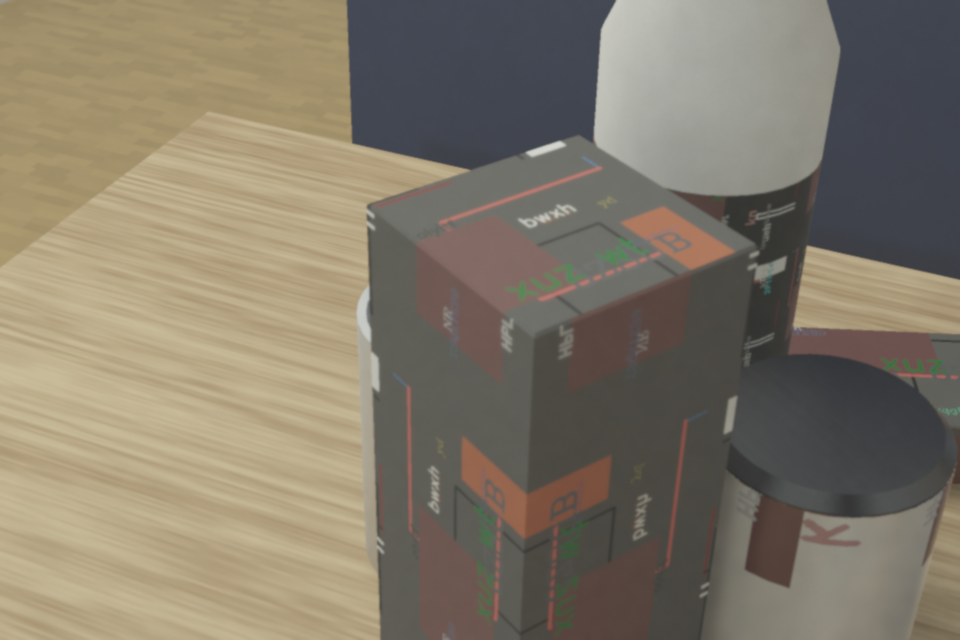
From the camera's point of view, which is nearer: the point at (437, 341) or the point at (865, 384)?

the point at (437, 341)

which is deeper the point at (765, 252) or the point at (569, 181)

the point at (765, 252)

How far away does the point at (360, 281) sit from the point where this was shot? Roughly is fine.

around 68 centimetres

